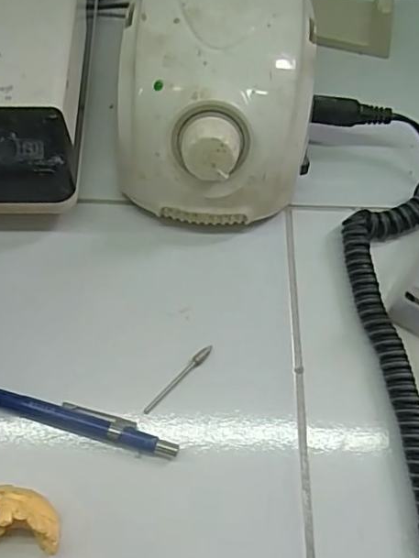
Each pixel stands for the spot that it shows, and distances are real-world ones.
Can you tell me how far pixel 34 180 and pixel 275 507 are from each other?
0.189m

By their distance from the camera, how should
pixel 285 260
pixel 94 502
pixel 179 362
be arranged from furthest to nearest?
pixel 285 260, pixel 179 362, pixel 94 502

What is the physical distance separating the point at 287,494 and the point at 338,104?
8.20 inches

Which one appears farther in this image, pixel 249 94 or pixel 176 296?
pixel 176 296

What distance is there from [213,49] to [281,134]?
0.051 metres

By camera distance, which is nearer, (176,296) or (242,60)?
(242,60)

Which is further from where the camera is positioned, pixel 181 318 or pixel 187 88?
pixel 181 318

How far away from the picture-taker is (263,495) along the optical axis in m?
0.242

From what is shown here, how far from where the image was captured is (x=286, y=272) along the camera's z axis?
29.4 centimetres

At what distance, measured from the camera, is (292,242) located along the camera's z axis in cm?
30.3

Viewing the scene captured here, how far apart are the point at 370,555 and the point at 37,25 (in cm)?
29.7

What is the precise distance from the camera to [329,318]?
28.3 cm

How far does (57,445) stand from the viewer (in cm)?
24.8

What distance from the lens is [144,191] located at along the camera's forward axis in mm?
281

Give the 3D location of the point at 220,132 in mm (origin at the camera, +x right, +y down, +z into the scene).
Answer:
(5, -67, 247)

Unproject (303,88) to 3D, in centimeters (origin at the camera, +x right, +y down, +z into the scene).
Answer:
(4.7, -9.6, 27.2)

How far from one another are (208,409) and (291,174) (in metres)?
0.128

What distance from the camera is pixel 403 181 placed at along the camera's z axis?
0.327 m

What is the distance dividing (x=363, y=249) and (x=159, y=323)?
0.378 ft

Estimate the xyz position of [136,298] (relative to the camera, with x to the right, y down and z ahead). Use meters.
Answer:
(-0.038, 0.010, 0.280)

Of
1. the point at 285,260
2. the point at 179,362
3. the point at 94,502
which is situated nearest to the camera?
the point at 94,502

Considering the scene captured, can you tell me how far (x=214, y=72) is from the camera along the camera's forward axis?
254 mm

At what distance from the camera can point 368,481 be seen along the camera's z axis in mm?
246
